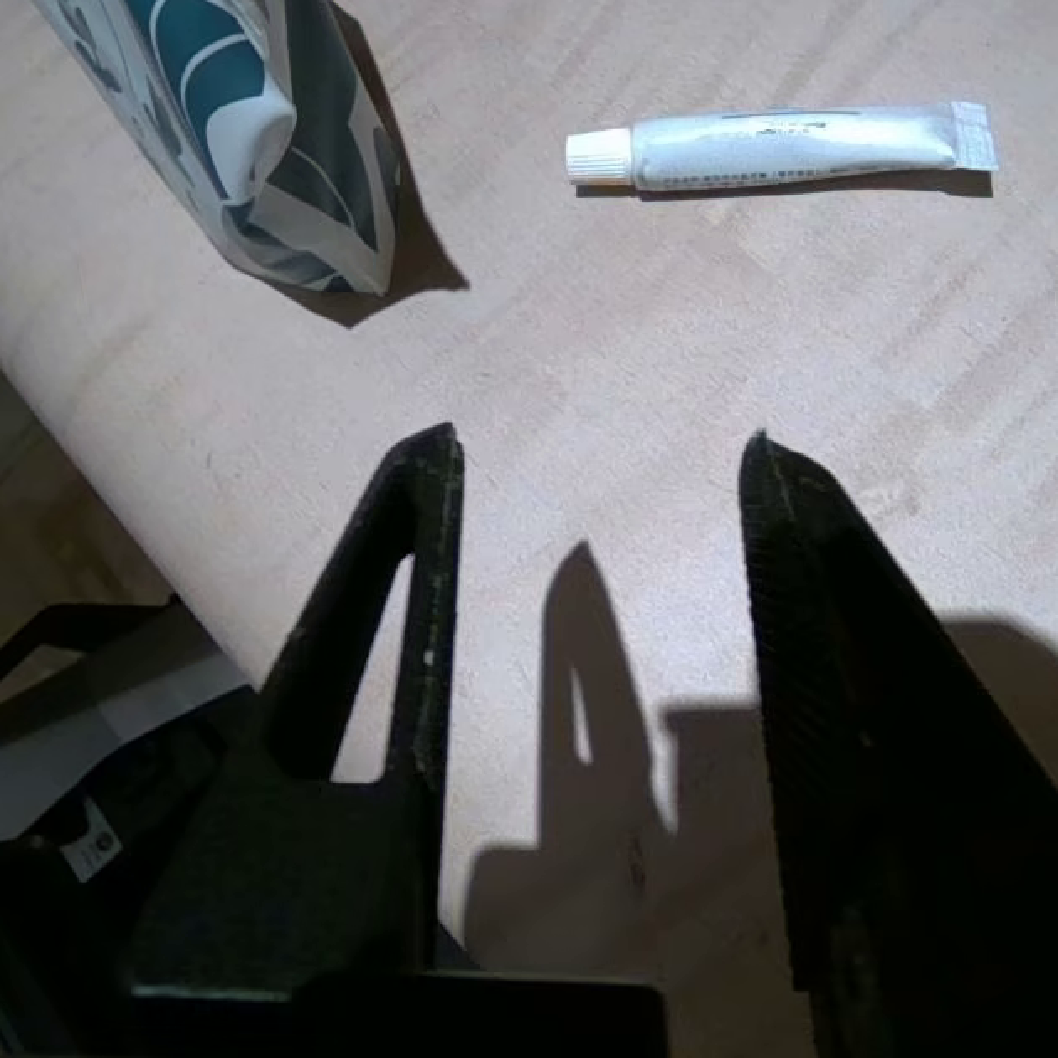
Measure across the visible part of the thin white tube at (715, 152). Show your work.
Actual size ≈ 7.6 cm
Endpoints: (564, 162), (993, 136)
Size in the image = √((993 - 564)² + (162 - 136)²) = 430 px
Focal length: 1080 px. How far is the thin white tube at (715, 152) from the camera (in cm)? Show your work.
Depth = focal length × actual size / size in the image = 1080 × 7.6 / 430 = 19.1 cm
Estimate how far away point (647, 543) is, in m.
0.196
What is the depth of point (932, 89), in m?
0.198
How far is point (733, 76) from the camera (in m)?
0.207
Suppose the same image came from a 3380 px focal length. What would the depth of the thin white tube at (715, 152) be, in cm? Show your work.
Depth = focal length × actual size / size in the image = 3380 × 7.6 / 430 = 59.7 cm
